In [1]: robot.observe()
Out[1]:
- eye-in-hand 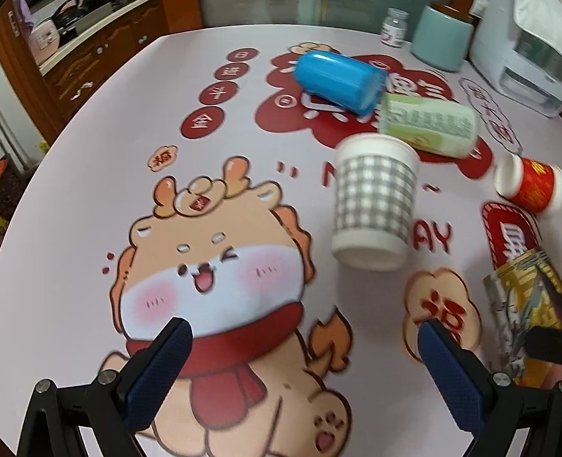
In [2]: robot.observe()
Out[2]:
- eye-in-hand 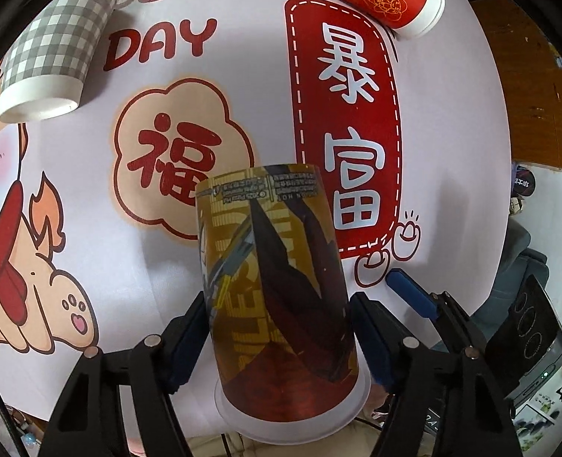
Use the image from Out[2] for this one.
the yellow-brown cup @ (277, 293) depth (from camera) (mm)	74
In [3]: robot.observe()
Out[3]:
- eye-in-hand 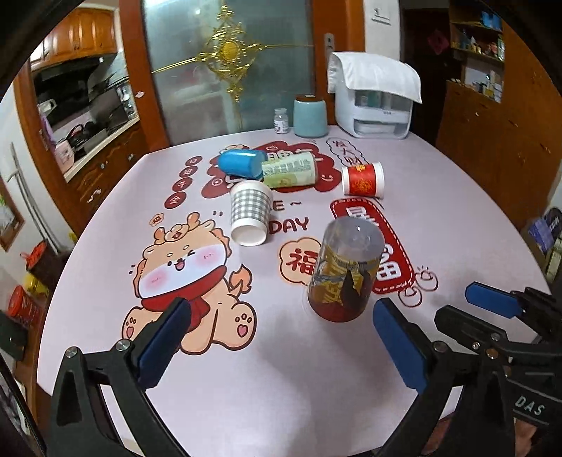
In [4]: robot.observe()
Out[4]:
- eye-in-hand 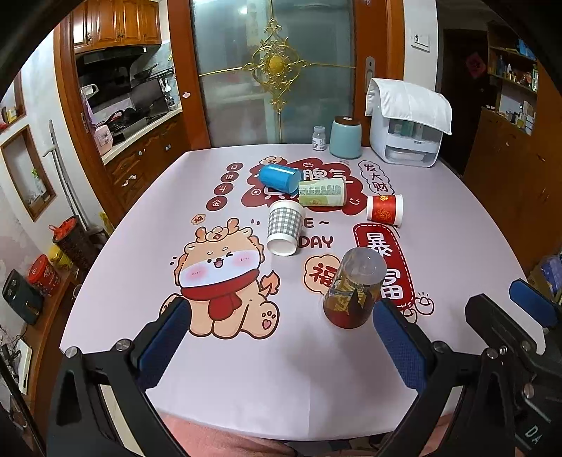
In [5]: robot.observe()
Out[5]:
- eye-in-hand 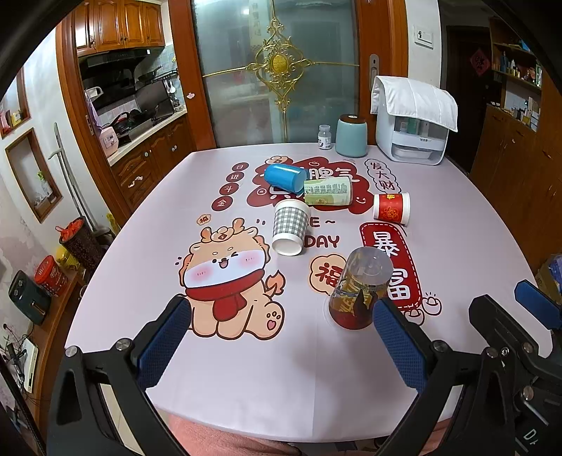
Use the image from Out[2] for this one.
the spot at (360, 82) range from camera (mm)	138
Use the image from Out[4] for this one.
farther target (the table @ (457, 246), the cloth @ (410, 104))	cloth
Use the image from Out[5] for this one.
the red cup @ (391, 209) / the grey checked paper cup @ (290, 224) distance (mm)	218
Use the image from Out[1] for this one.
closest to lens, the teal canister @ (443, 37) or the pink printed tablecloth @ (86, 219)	pink printed tablecloth
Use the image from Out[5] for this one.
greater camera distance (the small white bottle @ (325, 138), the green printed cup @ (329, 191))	small white bottle
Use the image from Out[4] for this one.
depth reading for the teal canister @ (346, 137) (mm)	630
